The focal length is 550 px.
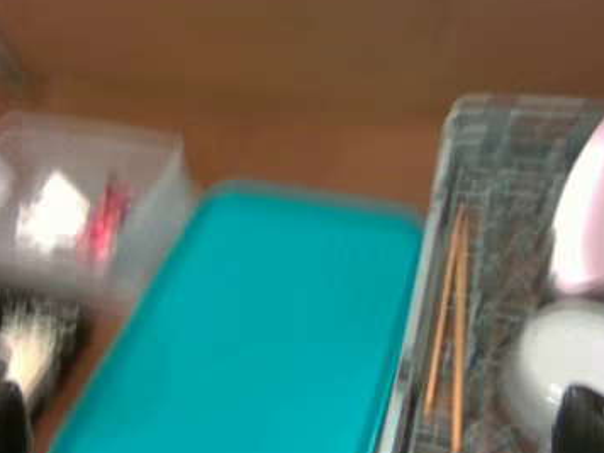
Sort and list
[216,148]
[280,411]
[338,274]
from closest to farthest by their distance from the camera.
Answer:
1. [280,411]
2. [338,274]
3. [216,148]

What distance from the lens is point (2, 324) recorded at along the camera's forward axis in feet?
2.184

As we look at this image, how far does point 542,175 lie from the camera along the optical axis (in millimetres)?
645

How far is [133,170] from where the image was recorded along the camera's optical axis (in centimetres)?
74.2

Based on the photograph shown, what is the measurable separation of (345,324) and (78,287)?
0.328 metres

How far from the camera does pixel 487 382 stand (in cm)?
51.0

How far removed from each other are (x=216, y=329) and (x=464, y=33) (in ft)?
1.483

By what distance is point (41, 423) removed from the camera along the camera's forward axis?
1.899ft

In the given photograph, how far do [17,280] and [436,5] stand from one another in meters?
0.625

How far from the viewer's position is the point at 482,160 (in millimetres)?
667

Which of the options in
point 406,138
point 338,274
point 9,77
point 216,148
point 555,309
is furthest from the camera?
point 9,77

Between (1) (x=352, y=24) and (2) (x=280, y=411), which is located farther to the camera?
(1) (x=352, y=24)

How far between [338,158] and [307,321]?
0.256 metres

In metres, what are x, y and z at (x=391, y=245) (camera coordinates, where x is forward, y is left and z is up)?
(0.639, -0.102, -0.021)

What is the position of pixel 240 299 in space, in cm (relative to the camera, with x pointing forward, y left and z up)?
(63.3, 7.1, -8.3)

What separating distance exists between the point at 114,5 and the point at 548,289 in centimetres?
70.7

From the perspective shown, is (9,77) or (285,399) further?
(9,77)

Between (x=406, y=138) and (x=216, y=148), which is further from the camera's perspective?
(x=216, y=148)

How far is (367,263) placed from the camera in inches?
24.81

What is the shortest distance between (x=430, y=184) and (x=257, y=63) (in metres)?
0.311

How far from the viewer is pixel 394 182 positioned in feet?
2.328

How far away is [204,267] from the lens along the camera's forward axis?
2.207 ft

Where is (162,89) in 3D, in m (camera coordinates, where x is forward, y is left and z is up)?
(0.918, 0.236, 0.232)
